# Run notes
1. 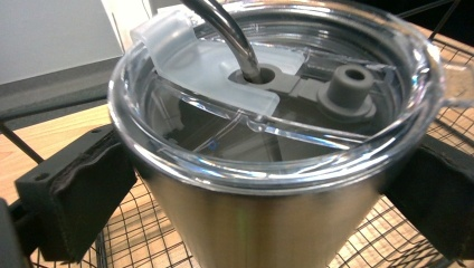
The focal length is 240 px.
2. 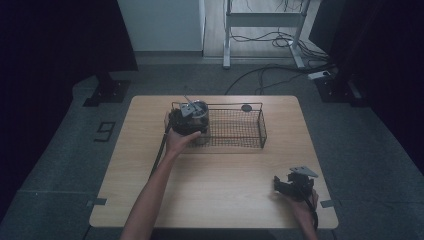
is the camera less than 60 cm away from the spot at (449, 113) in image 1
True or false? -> True
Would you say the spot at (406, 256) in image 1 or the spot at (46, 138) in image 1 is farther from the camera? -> The spot at (46, 138) in image 1 is the more distant one.
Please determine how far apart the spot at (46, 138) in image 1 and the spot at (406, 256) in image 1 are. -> 38.4 cm
